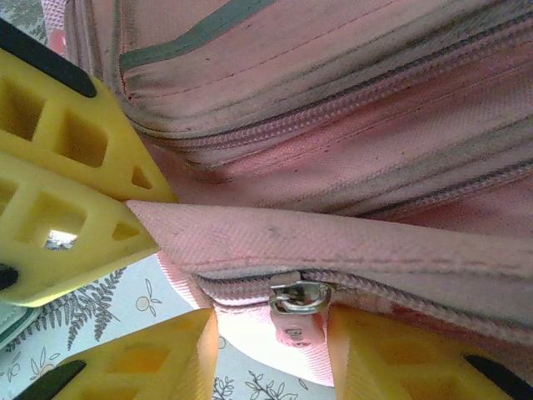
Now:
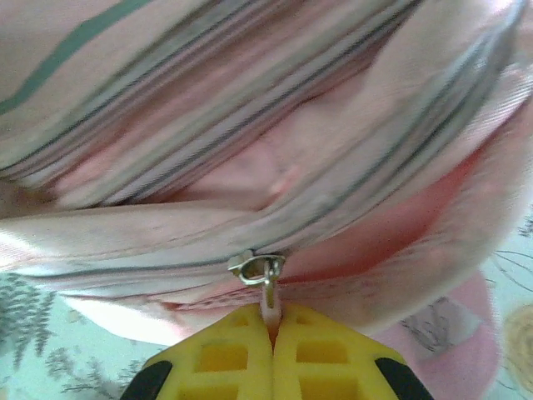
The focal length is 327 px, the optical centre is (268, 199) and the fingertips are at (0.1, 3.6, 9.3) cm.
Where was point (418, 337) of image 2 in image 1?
out of view
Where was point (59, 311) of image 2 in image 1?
[127, 294]
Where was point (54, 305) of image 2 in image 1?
[119, 284]
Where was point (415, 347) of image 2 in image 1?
out of view
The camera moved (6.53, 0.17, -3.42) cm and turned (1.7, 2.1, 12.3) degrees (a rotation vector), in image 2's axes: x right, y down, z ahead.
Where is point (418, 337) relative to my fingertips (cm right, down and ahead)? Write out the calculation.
In image 1: out of view, so can't triangulate
Estimated depth ~ 14.6 cm
Right of the camera ~ 6.8 cm
Down from the camera ~ 6.3 cm
From the fingertips = (right, down, depth) - fingertips = (6.8, 6.3, 14.6) - (0.1, 3.6, 9.3) = (6.7, 2.7, 5.3) cm
Between the fingers? no
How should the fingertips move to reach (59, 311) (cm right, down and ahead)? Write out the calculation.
In image 1: (127, 294)
Lens distortion: small
Without the rotation = (127, 294) rotated by (-1.7, -2.1, -12.3) degrees = (136, 336)
Shift in x = 136 - 59 = 77 px
Pixels from centre = 136 - 268 = -132 px
Depth = (focal length * move right - pixels from centre * move ahead) / shift = (327 * 6.53 - (-132) * (-3.42)) / 77 = (2135.31 - 451.44) / 77 = 1683.87 / 77 = 21.9 cm
Right of the camera ~ -14.3 cm
Down from the camera ~ 7.6 cm
From the fingertips = (right, down, depth) - fingertips = (-14.3, 7.6, 21.9) - (0.1, 3.6, 9.3) = (-14.4, 4.0, 12.6) cm
Between the fingers? no
